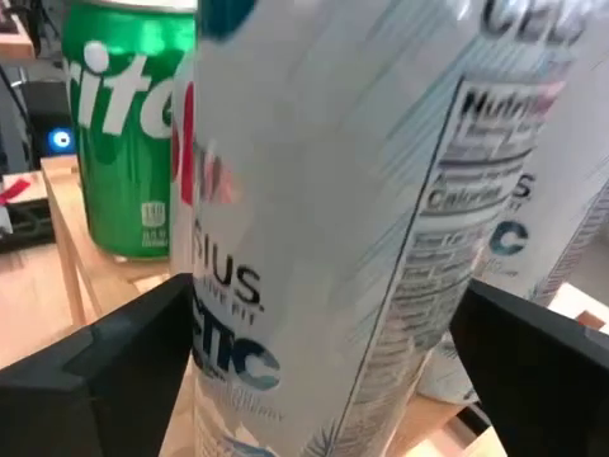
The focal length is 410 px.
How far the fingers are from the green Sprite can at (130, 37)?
12.4 cm
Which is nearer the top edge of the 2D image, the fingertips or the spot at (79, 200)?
the spot at (79, 200)
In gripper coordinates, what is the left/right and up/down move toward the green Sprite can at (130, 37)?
left by 7.2 cm and up by 6.7 cm
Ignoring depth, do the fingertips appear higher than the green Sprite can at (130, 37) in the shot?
no
